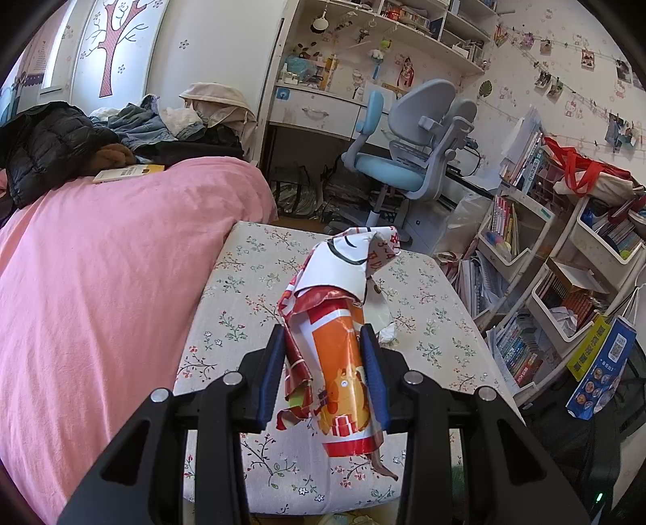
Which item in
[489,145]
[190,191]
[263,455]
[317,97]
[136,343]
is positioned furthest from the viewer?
[489,145]

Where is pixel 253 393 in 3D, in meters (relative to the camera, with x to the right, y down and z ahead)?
(-0.023, 0.040, 0.072)

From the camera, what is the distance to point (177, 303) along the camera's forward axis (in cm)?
28.2

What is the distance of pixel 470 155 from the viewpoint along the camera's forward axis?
116.8 cm

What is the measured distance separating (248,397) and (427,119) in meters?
0.932

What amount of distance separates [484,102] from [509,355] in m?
1.482

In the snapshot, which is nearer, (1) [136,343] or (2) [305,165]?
(1) [136,343]

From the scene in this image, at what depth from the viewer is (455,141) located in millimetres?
725

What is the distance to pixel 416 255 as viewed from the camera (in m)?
0.587

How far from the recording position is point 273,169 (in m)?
1.593

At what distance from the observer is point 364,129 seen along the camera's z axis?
78.1cm

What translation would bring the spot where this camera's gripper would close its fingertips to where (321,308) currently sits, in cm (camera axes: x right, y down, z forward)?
(0.0, -1.7, -1.6)

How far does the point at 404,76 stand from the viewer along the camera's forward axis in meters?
1.253

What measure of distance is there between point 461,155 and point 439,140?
2.022 feet

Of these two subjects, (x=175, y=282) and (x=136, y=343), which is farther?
(x=175, y=282)

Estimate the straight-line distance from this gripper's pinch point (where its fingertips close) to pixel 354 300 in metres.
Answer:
0.028

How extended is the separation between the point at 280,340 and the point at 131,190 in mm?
536

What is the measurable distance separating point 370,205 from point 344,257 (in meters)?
1.566

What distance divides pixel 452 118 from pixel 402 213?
734mm

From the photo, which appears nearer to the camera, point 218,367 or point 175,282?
point 218,367

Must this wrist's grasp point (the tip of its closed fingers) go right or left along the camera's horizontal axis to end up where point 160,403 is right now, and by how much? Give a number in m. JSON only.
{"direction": "left", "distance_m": 0.050}

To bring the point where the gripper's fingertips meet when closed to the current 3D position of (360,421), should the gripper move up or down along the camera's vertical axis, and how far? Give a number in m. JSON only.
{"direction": "down", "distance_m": 0.023}

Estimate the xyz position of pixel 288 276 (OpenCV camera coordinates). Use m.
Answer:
(-0.057, 0.009, 0.411)

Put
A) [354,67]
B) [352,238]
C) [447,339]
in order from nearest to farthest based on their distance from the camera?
[352,238] → [447,339] → [354,67]

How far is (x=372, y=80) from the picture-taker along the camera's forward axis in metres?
1.267

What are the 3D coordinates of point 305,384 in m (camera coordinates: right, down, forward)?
(-0.008, 0.050, 0.103)

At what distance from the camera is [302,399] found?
4.07 inches
